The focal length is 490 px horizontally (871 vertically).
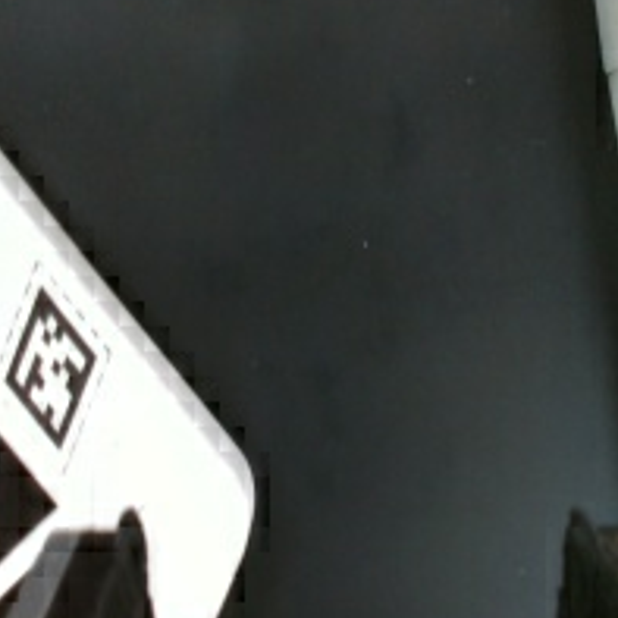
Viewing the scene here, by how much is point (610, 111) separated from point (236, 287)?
123 millimetres

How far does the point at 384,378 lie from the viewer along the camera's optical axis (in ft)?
0.538

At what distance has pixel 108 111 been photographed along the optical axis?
162 millimetres

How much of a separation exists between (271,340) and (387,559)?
58 millimetres

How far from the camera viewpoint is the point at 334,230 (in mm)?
161

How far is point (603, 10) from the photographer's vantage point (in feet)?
0.487

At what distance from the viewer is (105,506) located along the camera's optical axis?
0.150 metres

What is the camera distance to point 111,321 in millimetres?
148

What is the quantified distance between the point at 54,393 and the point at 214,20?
3.14 inches

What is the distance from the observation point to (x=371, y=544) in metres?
0.168

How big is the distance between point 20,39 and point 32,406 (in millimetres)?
67

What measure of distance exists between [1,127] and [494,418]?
6.67 inches

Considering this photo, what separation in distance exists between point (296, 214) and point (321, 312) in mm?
20

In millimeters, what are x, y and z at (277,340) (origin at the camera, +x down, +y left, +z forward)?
(6, 10, 165)

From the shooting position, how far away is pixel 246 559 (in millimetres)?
171

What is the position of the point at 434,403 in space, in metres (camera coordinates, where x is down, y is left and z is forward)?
(0.018, -0.042, 0.164)

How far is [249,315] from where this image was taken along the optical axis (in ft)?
0.540

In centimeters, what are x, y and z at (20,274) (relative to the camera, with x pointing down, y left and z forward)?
(-0.6, 8.4, 14.7)
